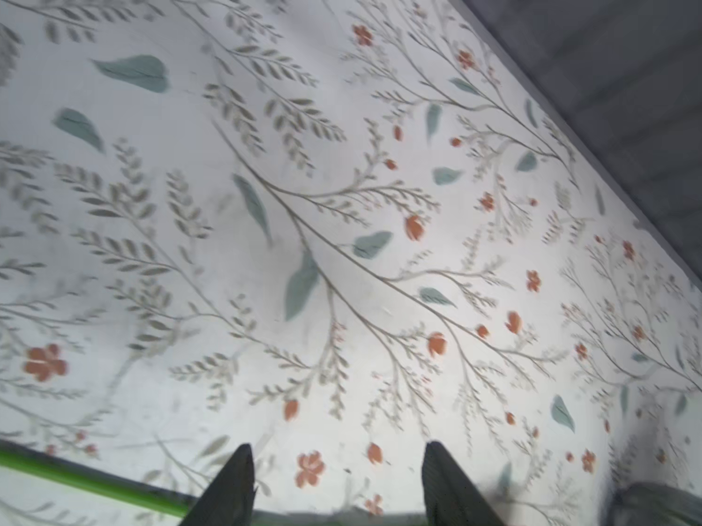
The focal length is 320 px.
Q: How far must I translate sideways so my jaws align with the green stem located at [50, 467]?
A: left 11.5 cm
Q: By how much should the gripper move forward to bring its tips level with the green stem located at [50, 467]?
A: about 2.2 cm
